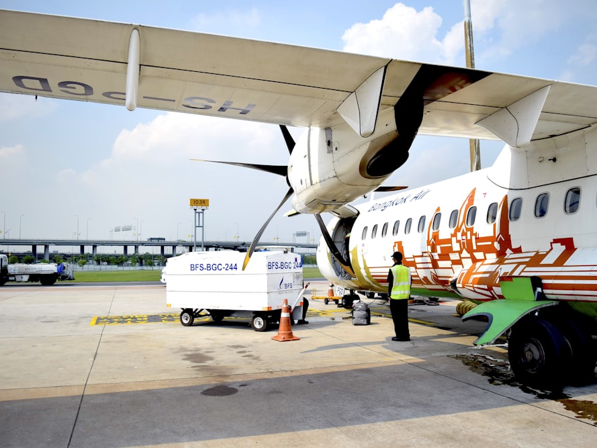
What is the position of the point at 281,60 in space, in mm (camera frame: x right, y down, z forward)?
(-189, -1866, 5207)

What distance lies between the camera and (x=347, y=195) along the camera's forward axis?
303 inches

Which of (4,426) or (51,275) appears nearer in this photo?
(4,426)

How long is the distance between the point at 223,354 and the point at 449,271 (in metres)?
4.81

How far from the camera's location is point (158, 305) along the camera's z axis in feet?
63.6

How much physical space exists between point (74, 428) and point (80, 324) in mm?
9386

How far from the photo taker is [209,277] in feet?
39.7

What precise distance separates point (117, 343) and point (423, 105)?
8.08 metres

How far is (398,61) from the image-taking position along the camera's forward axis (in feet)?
17.3

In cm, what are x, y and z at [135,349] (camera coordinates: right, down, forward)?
(-329, 254, 935)

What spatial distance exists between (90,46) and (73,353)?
6536 millimetres

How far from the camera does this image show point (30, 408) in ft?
18.4

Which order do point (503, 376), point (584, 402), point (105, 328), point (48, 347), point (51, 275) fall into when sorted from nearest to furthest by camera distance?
point (584, 402) < point (503, 376) < point (48, 347) < point (105, 328) < point (51, 275)

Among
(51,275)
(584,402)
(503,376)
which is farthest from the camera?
(51,275)

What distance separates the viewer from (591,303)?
6.08 m

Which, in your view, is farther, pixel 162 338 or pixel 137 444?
pixel 162 338

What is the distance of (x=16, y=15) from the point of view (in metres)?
4.14

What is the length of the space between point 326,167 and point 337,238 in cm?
877

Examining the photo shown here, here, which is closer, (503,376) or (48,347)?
(503,376)

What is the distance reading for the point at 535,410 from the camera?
5146 millimetres

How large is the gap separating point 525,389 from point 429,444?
252 centimetres

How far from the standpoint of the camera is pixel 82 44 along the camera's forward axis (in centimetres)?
462

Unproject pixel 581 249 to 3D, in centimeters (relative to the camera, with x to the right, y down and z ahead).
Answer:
(406, 37, 643)
